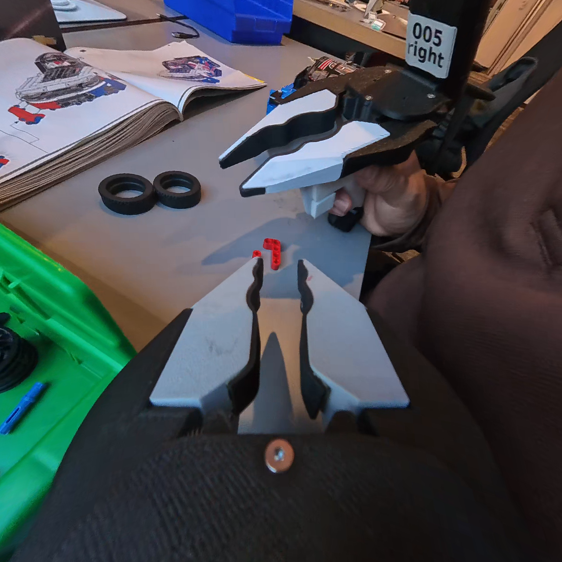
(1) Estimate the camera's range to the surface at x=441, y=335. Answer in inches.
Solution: 6.5 inches
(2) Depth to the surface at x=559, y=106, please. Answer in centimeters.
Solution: 14.6 centimeters
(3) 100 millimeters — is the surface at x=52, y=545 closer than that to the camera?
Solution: Yes
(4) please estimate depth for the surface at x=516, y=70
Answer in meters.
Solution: 0.941 meters
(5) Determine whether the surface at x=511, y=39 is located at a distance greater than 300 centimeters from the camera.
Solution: Yes
